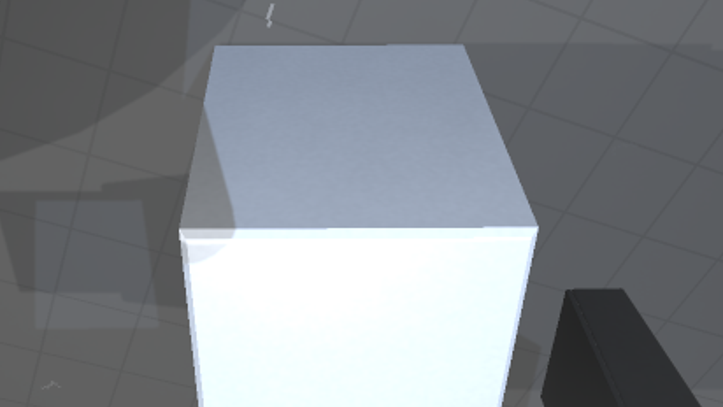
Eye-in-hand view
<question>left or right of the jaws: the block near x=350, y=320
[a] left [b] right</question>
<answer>b</answer>
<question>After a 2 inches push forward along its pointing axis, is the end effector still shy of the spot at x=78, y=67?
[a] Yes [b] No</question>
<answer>b</answer>
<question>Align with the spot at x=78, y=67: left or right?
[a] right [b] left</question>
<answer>b</answer>
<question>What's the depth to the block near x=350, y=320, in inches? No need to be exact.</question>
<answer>3 inches</answer>
